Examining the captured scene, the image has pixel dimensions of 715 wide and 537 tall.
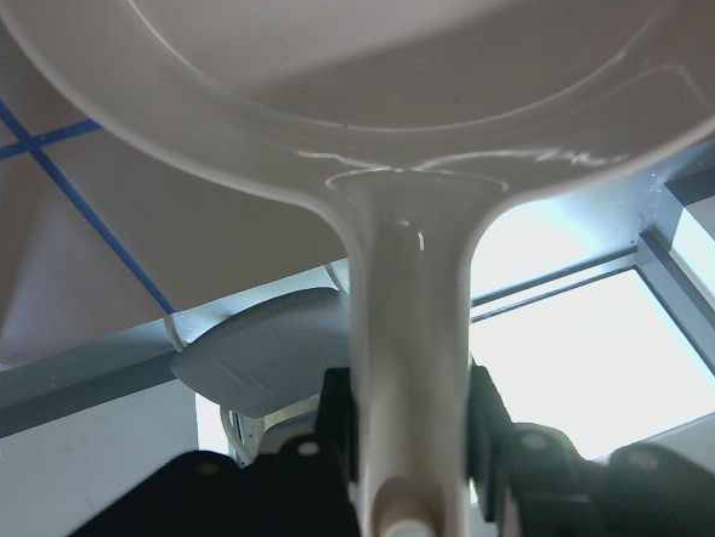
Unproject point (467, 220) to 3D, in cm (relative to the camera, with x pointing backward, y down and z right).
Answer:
(-14.4, -1.2, 2.8)

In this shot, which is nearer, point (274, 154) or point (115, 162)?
point (274, 154)

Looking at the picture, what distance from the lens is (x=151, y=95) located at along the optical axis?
0.535 ft

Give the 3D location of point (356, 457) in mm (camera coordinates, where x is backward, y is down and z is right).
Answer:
(-140, 46, 0)

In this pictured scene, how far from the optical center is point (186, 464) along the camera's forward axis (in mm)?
104

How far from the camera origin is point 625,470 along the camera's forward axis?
0.103 meters

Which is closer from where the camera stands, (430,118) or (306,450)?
(306,450)

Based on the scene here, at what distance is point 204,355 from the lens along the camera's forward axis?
1287 mm

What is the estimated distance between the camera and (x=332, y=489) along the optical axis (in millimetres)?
88

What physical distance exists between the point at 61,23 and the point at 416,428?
0.136 meters

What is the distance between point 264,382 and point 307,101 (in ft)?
4.223

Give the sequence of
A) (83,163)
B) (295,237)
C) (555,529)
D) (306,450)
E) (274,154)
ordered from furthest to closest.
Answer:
(295,237), (83,163), (274,154), (306,450), (555,529)

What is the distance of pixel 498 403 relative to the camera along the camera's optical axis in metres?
0.132

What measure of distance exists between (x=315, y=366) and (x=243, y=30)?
1272mm

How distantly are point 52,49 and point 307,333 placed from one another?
1.194 meters

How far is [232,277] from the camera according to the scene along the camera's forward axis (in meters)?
0.599

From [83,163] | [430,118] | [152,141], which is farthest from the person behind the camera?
[83,163]

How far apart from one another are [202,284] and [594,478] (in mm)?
539

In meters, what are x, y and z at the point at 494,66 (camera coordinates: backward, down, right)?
(-0.185, -0.066, 0.045)

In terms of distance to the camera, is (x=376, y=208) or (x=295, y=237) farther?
(x=295, y=237)

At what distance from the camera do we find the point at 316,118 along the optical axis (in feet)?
0.624

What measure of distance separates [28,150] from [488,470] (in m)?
0.448

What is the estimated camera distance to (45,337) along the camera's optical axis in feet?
1.989
